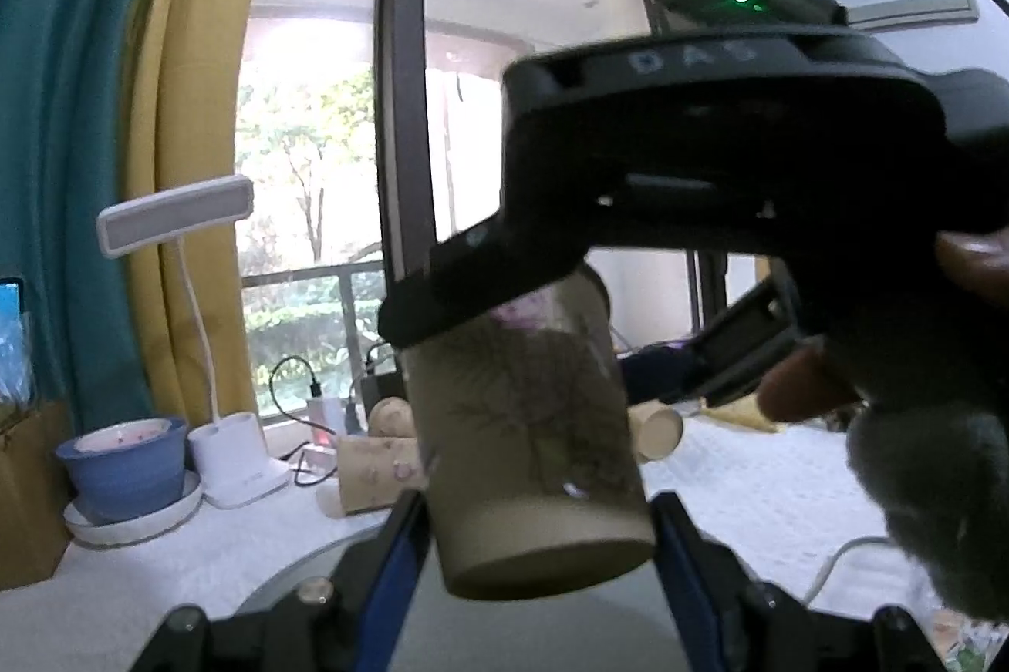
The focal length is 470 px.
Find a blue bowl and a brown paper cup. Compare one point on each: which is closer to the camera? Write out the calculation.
Blue bowl: pixel (143, 471), depth ~ 32.4 cm
Brown paper cup: pixel (537, 502), depth ~ 9.3 cm
Depths: 9.3 < 32.4
Answer: brown paper cup
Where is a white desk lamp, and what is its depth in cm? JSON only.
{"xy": [237, 471], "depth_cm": 44.1}
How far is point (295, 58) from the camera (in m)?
0.928
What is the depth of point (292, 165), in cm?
107.6
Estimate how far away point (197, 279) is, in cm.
42.2
